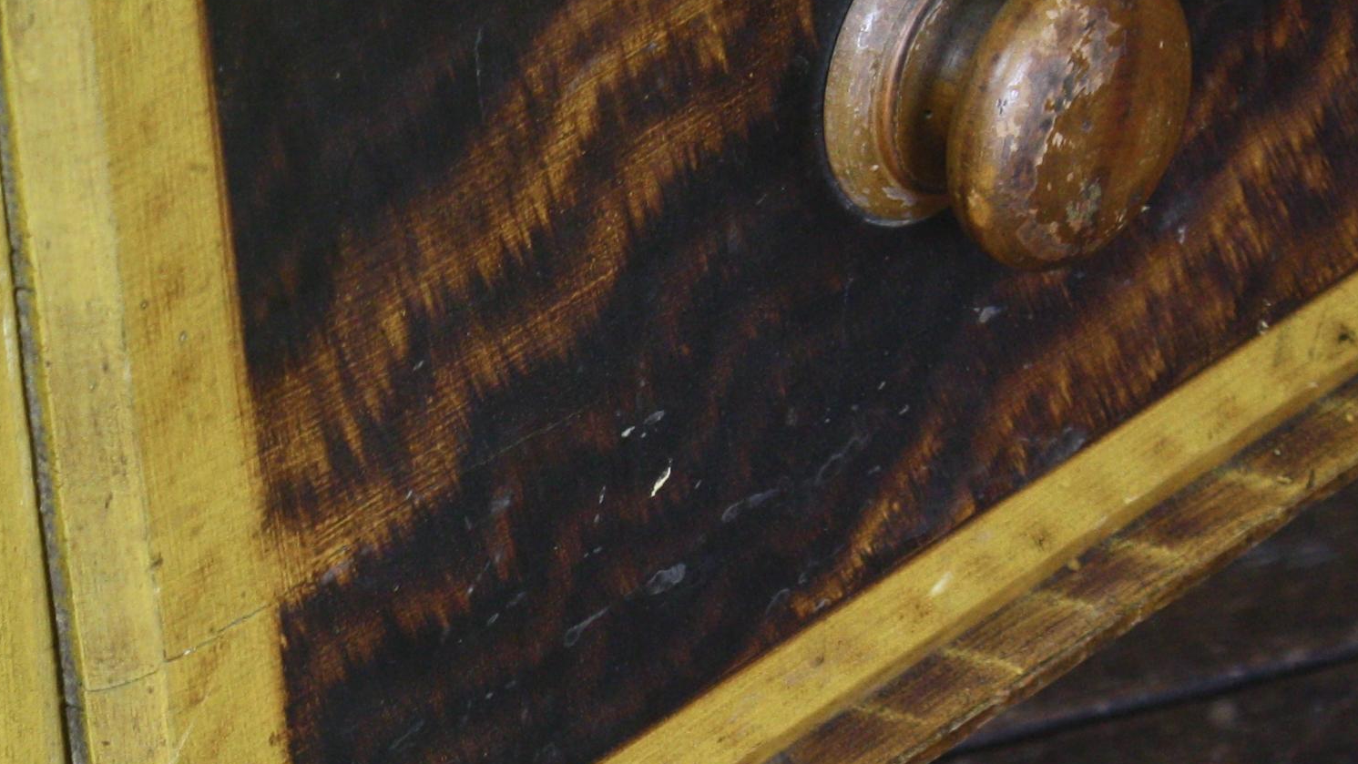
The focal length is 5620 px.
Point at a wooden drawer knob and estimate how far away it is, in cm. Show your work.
Location: (1007, 87)
Edge pixels: (831, 52), (1185, 122)
Span in pixels = sqrt((1185 - 831)**2 + (122 - 52)**2) = 361 px
Real span ~ 6.6 cm
Distance = focal length * real span / span in pixels = 5620 * 6.6 / 361 = 102.7 cm
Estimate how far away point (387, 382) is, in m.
0.999
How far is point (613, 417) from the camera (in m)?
1.043
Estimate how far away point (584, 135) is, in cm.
100.6
